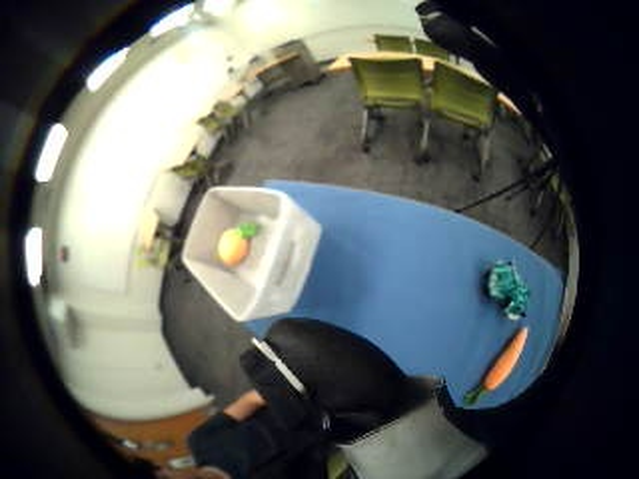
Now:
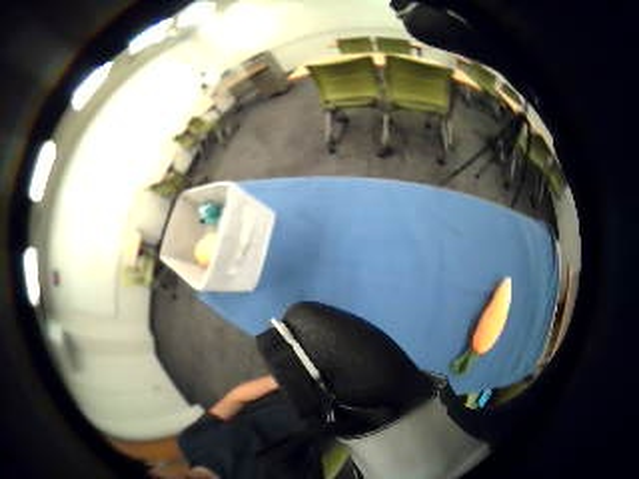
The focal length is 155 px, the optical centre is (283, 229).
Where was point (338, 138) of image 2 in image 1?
[373, 137]
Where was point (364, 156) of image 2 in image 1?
[399, 160]
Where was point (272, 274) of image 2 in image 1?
[310, 294]
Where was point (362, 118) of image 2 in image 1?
[399, 119]
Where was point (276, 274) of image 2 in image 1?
[315, 295]
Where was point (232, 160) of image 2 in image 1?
[259, 148]
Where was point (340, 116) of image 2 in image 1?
[375, 113]
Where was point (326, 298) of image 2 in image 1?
[365, 328]
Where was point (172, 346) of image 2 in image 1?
[181, 327]
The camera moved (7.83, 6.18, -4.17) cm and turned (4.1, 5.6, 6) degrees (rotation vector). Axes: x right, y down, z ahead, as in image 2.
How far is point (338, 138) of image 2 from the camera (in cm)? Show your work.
Match in image 1: (373, 137)
Lens distortion: too large to triangulate
Estimated depth ≈ 134.4 cm
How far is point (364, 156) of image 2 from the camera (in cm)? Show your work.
Match in image 1: (399, 160)
Lens distortion: too large to triangulate
Estimated depth ≈ 116.0 cm
